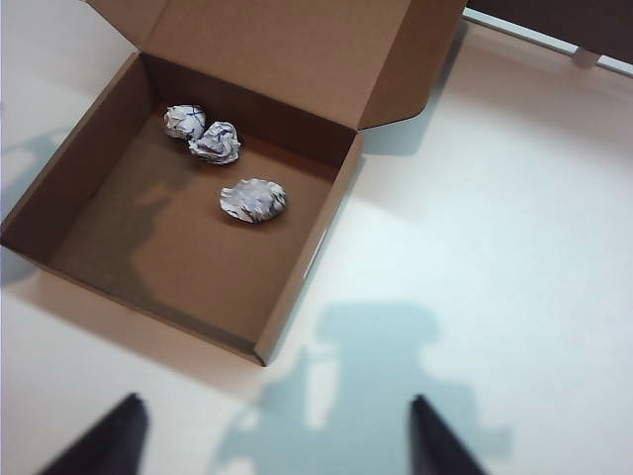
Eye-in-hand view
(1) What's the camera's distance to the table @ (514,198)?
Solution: Maybe 40.2 cm.
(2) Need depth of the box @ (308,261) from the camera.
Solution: Around 31.6 cm.
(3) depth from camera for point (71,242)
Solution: Somewhere near 37.3 cm.
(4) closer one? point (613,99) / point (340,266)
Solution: Point (340,266) is closest.
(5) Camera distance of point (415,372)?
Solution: Close to 34.4 cm.
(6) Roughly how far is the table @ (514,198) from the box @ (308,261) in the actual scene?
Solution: Around 20.7 cm.
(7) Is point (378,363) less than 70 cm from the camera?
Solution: yes
